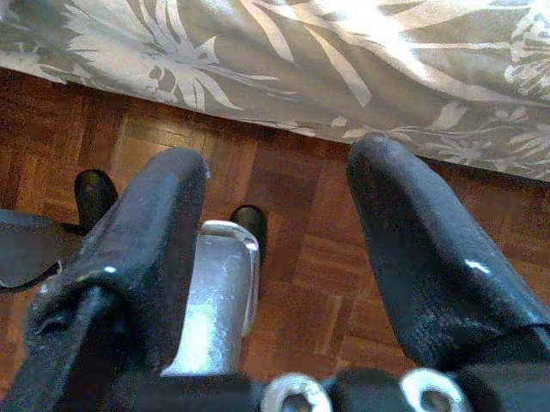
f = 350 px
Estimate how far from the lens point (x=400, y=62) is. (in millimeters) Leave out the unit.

293

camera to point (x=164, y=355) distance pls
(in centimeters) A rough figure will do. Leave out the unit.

7

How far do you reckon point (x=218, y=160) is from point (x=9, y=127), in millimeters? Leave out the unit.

410

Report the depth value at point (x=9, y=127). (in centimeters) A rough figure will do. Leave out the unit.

66

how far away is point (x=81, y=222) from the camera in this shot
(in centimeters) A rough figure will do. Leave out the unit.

63

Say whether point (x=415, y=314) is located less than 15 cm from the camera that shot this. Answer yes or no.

yes

